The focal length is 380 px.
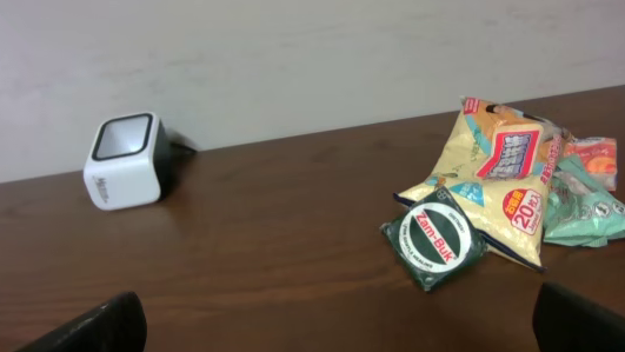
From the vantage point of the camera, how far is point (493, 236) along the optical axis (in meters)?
0.311

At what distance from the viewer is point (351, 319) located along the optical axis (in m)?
0.296

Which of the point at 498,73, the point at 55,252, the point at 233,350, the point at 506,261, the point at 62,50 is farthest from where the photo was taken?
the point at 498,73

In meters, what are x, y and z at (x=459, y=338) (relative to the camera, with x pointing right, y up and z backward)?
(0.106, -0.117, -0.266)

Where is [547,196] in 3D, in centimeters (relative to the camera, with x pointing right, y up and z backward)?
(20.8, -1.8, -32.5)

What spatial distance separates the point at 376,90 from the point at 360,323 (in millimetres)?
392

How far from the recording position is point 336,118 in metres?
0.607

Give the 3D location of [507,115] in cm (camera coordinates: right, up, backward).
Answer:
(21.5, 6.6, -40.8)

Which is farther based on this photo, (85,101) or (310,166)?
(85,101)

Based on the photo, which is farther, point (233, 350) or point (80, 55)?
point (80, 55)

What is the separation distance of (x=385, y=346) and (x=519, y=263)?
0.137 metres

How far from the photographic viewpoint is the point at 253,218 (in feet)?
1.447

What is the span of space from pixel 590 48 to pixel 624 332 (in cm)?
68.0

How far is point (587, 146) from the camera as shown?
0.408 metres

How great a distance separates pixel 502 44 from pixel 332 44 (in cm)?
26.0

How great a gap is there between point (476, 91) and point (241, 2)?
378 millimetres

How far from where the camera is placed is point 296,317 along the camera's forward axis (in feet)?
1.010

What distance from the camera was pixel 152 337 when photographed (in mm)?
316

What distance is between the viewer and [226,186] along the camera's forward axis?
0.516 metres

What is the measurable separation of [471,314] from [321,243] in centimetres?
15.6

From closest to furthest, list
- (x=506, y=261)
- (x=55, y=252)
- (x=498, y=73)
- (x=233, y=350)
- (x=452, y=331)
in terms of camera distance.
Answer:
(x=452, y=331), (x=233, y=350), (x=506, y=261), (x=55, y=252), (x=498, y=73)

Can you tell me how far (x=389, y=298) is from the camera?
0.308 m

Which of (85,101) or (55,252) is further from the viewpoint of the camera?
(85,101)
